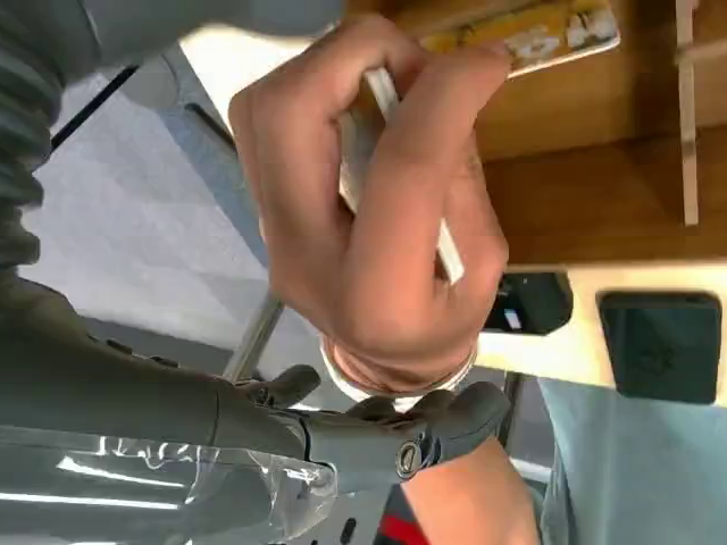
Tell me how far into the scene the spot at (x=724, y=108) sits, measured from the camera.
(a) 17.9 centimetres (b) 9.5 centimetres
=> a
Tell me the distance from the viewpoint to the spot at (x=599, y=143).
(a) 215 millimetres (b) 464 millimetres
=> a
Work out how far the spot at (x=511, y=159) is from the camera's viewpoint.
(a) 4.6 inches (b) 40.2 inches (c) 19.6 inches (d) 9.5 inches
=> d
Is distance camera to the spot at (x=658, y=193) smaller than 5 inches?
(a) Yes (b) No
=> b
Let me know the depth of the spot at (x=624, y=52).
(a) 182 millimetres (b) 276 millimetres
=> a
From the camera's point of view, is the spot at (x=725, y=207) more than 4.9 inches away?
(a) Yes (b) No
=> a
